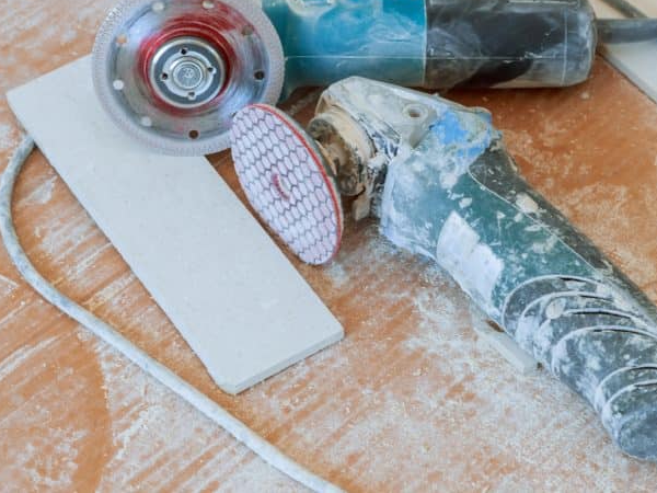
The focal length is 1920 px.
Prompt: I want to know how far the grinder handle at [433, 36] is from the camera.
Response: The camera is 45.3 in from the grinder handle at [433, 36].

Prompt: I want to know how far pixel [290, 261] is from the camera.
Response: The camera is 44.4 in from pixel [290, 261].

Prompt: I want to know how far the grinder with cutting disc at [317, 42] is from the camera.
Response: The camera is 45.1 in from the grinder with cutting disc at [317, 42].

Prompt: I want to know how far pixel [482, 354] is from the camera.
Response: The camera is 43.3 in from pixel [482, 354].

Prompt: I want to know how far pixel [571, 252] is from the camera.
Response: The camera is 41.6 in from pixel [571, 252].

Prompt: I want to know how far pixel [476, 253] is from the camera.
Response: The camera is 42.1 in from pixel [476, 253].

